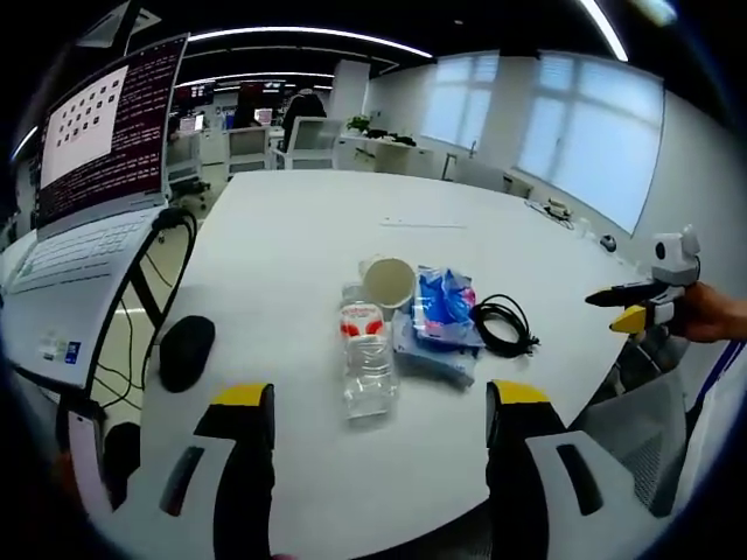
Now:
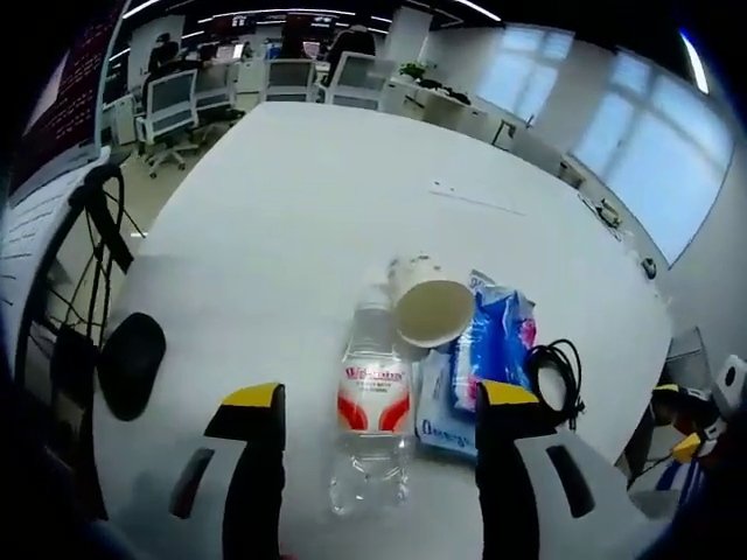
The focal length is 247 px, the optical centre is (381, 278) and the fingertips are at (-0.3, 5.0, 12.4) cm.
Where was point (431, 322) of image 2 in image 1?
[389, 289]
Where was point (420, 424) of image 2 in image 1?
[396, 347]
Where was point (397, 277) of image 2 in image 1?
[363, 268]
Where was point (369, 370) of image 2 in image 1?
[355, 308]
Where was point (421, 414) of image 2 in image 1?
[396, 343]
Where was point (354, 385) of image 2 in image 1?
[346, 317]
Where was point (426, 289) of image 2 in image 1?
[380, 266]
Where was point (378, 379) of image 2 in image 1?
[360, 311]
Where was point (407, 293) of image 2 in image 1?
[369, 270]
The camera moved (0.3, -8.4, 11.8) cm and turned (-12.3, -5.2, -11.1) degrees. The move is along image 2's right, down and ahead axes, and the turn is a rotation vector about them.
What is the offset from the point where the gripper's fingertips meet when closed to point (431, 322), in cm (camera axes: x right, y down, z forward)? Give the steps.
Same point in image 1: (389, 289)
Lens distortion: small
With the camera's turn undone = (389, 289) rotated by (12.3, 5.2, 11.1) degrees = (415, 239)
Shift in y = 239 - 322 = -83 px
Pixels from centre = 239 - 278 = -39 px
Depth = (focal length * move down - pixels from centre * move ahead) / shift = (247 * (-8.4) - (-39) * 11.8) / (-83) = (-2074.8 - (-460.2)) / (-83) = -1614.6 / (-83) = 19.5 cm
Right of the camera ≈ 4.0 cm
Down from the camera ≈ 3.6 cm
From the fingertips = (right, down, depth) - fingertips = (4.0, 3.6, 19.5) - (-0.3, 5.0, 12.4) = (4.3, -1.4, 7.1) cm
Between the fingers? no
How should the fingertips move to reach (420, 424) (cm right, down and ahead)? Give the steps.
Same point in image 1: (396, 347)
Lens distortion: too large to triangulate
Depth ≈ 16.0 cm
Right of the camera ≈ 3.0 cm
Down from the camera ≈ 10.9 cm
From the fingertips = (right, down, depth) - fingertips = (3.0, 10.9, 16.0) - (-0.3, 5.0, 12.4) = (3.3, 5.9, 3.6) cm
Between the fingers? no
